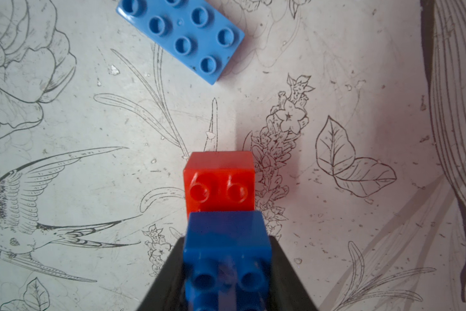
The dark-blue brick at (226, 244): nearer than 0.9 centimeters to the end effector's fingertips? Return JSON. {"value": false}
